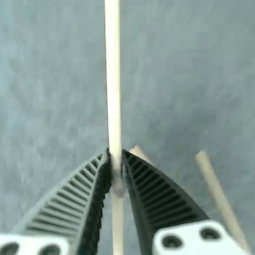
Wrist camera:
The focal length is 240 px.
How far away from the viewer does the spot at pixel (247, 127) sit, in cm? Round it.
Roughly 27 cm
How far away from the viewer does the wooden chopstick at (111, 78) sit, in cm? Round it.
Roughly 12 cm
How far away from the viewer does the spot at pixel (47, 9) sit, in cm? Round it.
Roughly 25 cm
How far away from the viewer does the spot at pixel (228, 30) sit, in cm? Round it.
Roughly 28 cm
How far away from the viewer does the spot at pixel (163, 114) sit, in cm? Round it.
Roughly 25 cm
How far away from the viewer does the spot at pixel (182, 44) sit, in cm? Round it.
Roughly 27 cm
